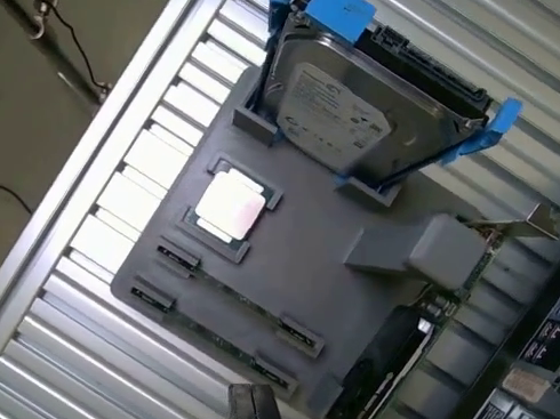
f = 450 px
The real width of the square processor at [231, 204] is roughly 43 millimeters.
